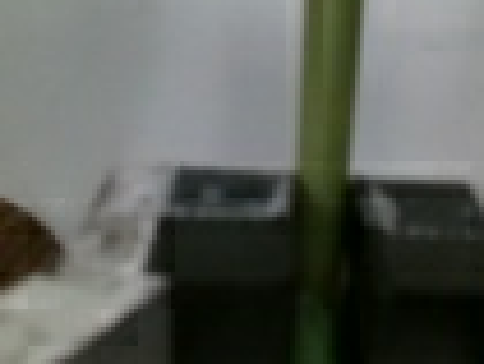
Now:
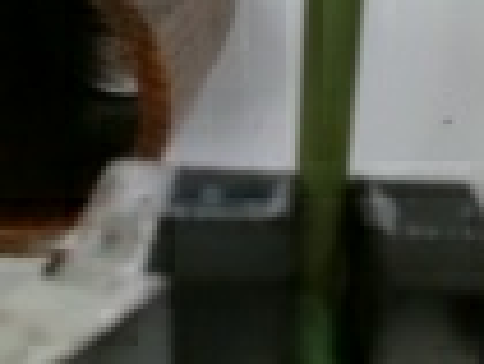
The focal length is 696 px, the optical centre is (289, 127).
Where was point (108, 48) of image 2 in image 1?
out of view
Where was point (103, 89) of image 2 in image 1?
out of view
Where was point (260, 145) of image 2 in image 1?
out of view
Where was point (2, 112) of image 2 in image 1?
out of view
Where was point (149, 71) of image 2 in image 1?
out of view
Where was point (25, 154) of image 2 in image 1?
out of view
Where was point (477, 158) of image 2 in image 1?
out of view
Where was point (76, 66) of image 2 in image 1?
out of view
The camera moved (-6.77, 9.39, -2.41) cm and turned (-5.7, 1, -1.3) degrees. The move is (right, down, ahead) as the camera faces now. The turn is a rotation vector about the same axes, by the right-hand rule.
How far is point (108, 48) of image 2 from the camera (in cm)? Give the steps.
Same point in image 1: out of view, so can't triangulate
Depth ≈ 30.6 cm
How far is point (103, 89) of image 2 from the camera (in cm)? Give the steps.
Same point in image 1: out of view, so can't triangulate
Depth ≈ 30.9 cm
